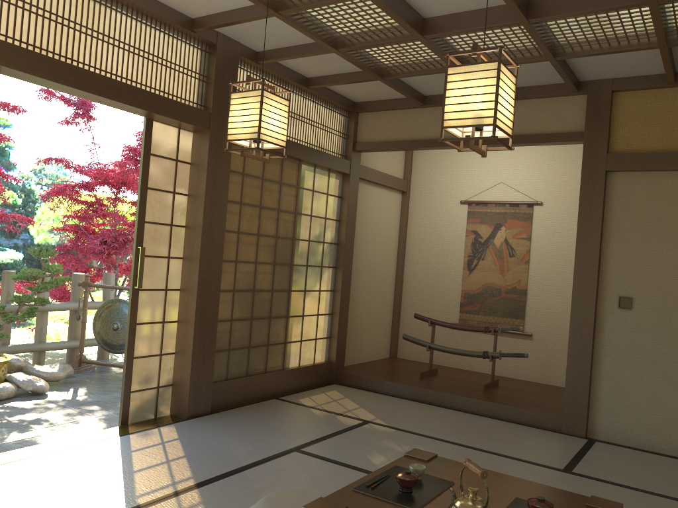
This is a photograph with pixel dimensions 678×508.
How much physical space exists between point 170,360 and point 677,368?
3.96 meters

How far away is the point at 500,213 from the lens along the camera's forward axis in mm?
6765

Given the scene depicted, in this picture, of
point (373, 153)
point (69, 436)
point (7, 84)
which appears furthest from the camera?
point (7, 84)

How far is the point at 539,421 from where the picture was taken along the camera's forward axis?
507 cm

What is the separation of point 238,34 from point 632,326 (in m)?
3.92

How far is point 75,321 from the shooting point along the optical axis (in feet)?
22.1

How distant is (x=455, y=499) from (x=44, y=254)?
184 inches

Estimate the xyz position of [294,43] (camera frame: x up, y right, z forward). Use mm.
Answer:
(1671, -355, 4666)

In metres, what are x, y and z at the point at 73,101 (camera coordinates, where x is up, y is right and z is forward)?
(2.07, -3.60, 7.95)

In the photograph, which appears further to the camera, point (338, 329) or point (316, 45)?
point (338, 329)

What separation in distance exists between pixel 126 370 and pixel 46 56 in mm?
2159

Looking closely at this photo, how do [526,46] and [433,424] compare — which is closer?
[526,46]

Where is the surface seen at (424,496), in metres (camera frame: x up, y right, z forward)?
(-1.02, 0.36, 2.46)

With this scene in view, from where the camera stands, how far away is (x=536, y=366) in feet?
21.2

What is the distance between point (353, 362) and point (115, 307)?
2664 millimetres

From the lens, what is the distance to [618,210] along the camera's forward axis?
487 centimetres

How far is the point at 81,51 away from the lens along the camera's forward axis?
3.69m

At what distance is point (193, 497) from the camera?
10.1 feet

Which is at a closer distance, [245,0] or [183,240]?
[245,0]

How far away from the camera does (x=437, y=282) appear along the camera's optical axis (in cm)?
716

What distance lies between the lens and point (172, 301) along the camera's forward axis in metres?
4.57

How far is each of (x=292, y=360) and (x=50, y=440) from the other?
7.51ft

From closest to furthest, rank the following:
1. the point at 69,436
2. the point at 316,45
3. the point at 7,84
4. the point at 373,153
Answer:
the point at 69,436 → the point at 316,45 → the point at 373,153 → the point at 7,84
